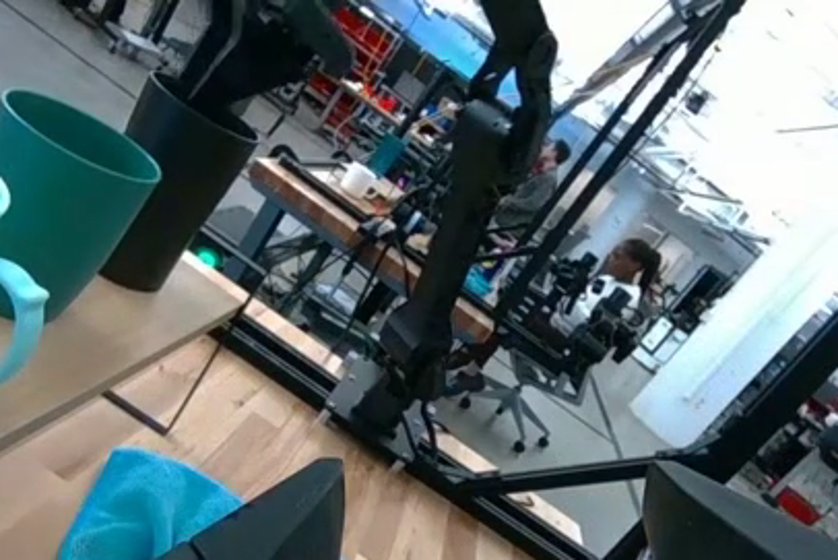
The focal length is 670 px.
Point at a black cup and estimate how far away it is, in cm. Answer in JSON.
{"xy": [201, 145], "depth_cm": 41.9}
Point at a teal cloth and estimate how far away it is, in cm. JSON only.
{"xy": [155, 503], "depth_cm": 47.8}
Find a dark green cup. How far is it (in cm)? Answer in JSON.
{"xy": [81, 176], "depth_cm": 31.6}
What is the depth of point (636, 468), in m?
0.802
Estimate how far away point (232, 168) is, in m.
0.449
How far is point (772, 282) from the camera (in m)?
4.886
